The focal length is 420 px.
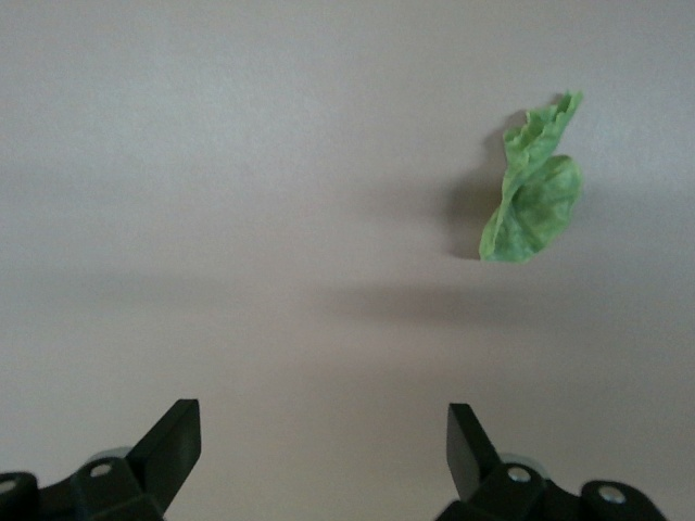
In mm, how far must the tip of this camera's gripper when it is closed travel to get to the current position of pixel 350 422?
262

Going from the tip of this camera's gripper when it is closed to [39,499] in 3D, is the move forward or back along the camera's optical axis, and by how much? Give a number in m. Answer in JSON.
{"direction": "back", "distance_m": 0.065}

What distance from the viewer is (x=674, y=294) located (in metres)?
0.372

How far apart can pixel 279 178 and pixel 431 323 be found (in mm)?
186

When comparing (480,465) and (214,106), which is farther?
(214,106)

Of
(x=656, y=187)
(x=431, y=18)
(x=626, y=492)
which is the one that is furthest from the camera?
(x=656, y=187)

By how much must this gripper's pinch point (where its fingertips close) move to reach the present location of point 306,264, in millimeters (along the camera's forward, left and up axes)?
(208, 29, 63)

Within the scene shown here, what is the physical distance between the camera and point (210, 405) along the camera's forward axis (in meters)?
0.408

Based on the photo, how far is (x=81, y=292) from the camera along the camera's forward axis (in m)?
0.382

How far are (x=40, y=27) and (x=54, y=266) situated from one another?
19.6 cm

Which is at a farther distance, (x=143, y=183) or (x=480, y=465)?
(x=143, y=183)

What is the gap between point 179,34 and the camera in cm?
32.9

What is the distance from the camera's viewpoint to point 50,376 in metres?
0.404

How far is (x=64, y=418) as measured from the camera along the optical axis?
1.361 ft

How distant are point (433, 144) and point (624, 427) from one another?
32.9cm

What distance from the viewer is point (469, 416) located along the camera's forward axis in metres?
0.137

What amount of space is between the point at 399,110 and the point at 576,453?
0.369 m

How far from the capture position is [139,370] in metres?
0.401

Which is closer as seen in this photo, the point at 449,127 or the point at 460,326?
the point at 449,127

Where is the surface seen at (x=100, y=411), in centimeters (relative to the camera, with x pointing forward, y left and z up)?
(41.2, 24.8, -14.5)

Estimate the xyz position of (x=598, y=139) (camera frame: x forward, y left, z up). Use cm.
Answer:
(34.2, -20.3, 10.3)

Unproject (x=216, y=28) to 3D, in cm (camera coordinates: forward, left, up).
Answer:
(32.8, 10.5, 18.6)

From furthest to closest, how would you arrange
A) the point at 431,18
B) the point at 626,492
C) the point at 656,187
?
the point at 656,187, the point at 431,18, the point at 626,492

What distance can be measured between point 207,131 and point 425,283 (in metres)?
0.225

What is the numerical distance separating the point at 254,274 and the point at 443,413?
223 millimetres

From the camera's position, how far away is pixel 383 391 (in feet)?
1.313

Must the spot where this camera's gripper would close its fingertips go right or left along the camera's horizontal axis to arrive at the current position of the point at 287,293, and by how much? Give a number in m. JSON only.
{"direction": "left", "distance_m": 0.047}
